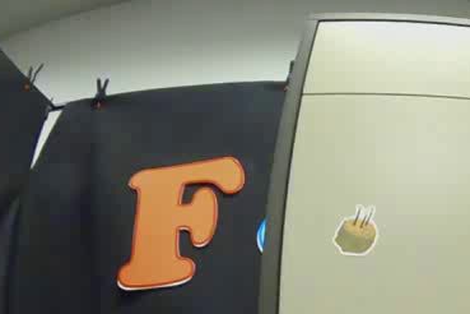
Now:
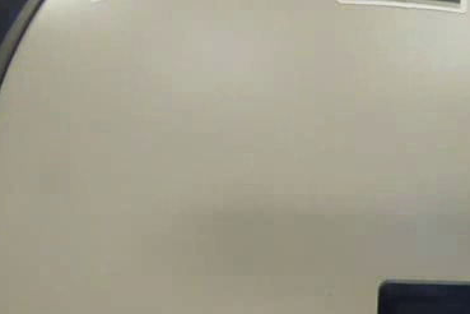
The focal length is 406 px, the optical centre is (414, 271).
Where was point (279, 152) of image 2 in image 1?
out of view
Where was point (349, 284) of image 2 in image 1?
out of view
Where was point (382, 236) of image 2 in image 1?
out of view
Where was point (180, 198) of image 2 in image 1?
out of view
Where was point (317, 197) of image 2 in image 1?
out of view
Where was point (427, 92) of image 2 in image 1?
out of view
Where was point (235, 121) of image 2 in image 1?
out of view
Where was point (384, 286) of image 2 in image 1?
out of view
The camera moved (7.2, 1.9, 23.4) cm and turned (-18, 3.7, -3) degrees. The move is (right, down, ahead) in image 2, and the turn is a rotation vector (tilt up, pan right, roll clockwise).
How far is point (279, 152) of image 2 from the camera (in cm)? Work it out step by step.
Same point in image 1: out of view, so can't triangulate
Depth ≈ 12.5 cm
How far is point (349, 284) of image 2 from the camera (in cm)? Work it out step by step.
Same point in image 1: out of view, so can't triangulate
Depth ≈ 13.5 cm
